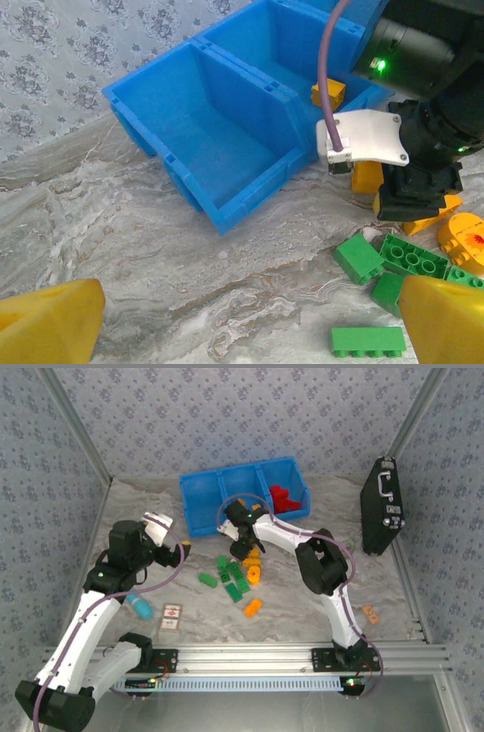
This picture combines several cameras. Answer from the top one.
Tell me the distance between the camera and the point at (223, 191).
40.9 cm
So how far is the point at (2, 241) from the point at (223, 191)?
32.2 cm
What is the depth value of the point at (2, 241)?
41.6 cm
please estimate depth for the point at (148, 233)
39.3 cm
